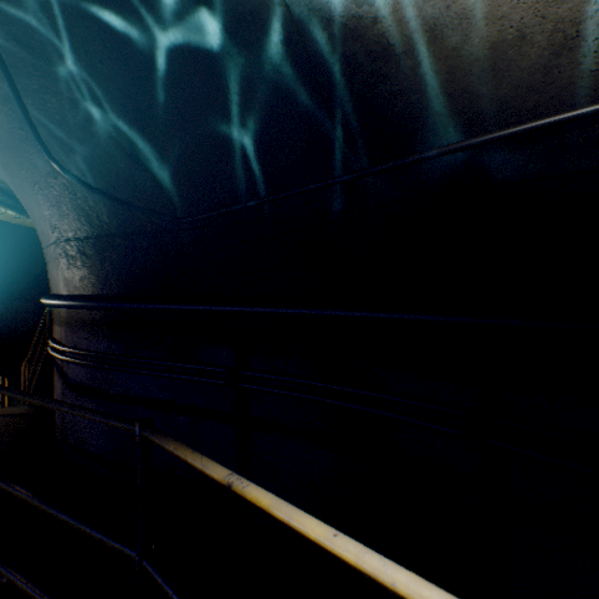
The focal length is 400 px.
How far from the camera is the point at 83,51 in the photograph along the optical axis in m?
2.61

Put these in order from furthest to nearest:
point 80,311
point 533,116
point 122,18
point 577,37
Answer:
point 80,311 → point 122,18 → point 533,116 → point 577,37

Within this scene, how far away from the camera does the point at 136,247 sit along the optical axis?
3392 mm

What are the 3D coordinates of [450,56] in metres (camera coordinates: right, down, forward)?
(0.66, -1.07, 1.73)

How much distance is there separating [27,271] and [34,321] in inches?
67.5

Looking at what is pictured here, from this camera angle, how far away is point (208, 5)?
6.98 feet

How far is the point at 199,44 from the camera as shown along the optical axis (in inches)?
90.7

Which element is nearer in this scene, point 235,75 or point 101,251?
point 235,75

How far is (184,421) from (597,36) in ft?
11.2

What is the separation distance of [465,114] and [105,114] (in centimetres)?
255

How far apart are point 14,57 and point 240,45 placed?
1847 mm

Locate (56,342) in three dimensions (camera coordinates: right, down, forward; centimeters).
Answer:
(-264, 46, 427)

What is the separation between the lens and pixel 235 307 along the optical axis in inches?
113

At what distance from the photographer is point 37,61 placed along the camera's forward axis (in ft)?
9.06

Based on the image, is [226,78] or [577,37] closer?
[577,37]

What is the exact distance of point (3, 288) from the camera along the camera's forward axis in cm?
1253

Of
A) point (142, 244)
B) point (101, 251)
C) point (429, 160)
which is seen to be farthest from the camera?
point (101, 251)

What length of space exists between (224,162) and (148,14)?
93cm

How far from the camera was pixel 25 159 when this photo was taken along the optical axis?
3.59m

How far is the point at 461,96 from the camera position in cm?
178

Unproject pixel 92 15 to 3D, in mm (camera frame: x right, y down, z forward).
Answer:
(-1289, -1768, 2383)

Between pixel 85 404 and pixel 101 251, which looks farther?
pixel 85 404

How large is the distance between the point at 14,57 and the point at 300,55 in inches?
87.2
